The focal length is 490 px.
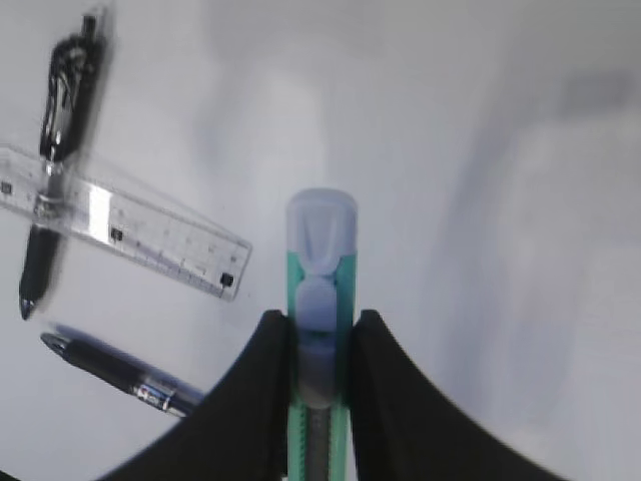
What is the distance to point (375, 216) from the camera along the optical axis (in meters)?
0.182

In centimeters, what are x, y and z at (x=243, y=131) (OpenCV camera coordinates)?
(-2.9, -3.4, 18.5)

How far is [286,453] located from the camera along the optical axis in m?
0.106

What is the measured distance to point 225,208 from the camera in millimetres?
199

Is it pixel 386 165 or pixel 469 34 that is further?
pixel 386 165

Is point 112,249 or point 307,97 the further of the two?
point 112,249

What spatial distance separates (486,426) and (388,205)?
0.327ft

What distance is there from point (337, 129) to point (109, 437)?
209 mm

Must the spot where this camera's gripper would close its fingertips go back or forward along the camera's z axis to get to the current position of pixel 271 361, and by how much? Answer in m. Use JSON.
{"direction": "back", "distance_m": 0.030}

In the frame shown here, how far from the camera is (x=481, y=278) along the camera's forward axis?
0.588 ft

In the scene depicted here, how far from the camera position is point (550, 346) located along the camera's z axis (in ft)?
0.593

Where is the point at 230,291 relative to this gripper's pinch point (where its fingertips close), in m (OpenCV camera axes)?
(-0.038, 0.005, 0.091)

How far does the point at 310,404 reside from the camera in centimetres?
10.8

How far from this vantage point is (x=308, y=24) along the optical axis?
0.165 m

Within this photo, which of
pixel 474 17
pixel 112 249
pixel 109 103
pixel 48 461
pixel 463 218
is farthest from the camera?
pixel 48 461

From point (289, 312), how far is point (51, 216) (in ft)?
0.527

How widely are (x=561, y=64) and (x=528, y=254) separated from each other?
63mm

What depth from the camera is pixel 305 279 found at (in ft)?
0.337

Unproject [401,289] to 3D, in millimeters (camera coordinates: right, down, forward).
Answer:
(30, 26, 189)

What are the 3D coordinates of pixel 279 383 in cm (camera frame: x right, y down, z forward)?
(-0.8, 3.0, 9.0)

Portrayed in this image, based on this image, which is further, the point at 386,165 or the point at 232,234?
the point at 232,234

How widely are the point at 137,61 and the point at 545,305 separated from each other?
0.573 feet

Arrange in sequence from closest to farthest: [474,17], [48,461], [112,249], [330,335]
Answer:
[330,335], [474,17], [112,249], [48,461]

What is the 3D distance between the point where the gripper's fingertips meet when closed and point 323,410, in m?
0.020

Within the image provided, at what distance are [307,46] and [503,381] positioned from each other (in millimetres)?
144

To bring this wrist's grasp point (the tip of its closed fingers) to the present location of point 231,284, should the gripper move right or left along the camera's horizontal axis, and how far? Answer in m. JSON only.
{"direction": "left", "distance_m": 0.037}

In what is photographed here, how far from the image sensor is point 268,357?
3.66 inches
